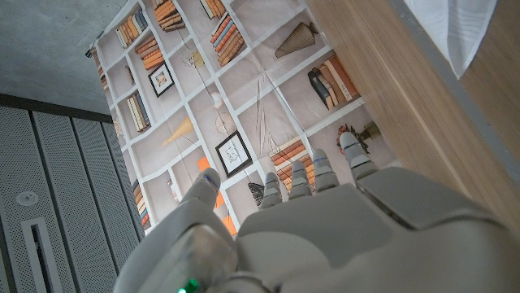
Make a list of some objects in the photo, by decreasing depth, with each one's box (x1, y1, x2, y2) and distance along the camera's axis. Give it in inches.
1. orange object: [197, 156, 224, 209], 23.9 in
2. orange object: [222, 216, 237, 236], 22.2 in

